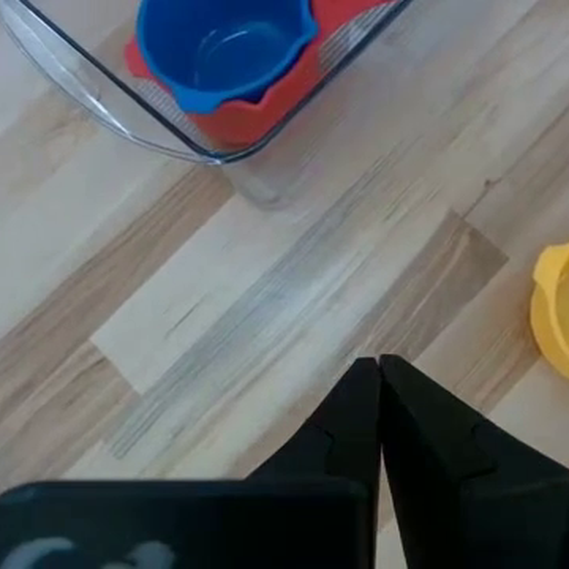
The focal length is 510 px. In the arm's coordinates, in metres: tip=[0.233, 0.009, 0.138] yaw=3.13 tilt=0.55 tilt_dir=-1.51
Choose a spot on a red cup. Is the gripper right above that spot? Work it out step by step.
Red cup: at (233, 119)
Where the gripper would land: (363, 388)
Gap right in the picture: about -0.056 m
Gap up in the picture: about 0.115 m
Picture right, in the arm's axes = (cos(yaw), sin(yaw)) = (cos(3.13), sin(3.13)) = (-1.000, 0.012)
Picture up, in the arm's axes = (-sin(yaw), cos(yaw)) = (-0.012, -1.000)
Move = gap right * picture right + gap up * picture up = -0.056 * (-1.000, 0.012) + 0.115 * (-0.012, -1.000) = (0.055, -0.116) m
Target = tip + move = (0.233, 0.009) + (0.055, -0.116) = (0.288, -0.107) m
Distance to move = sqrt(0.055^2 + (-0.116)^2) = 0.128 m
Lined up (within 0.02 m)? 0.128 >= 0.02, so no
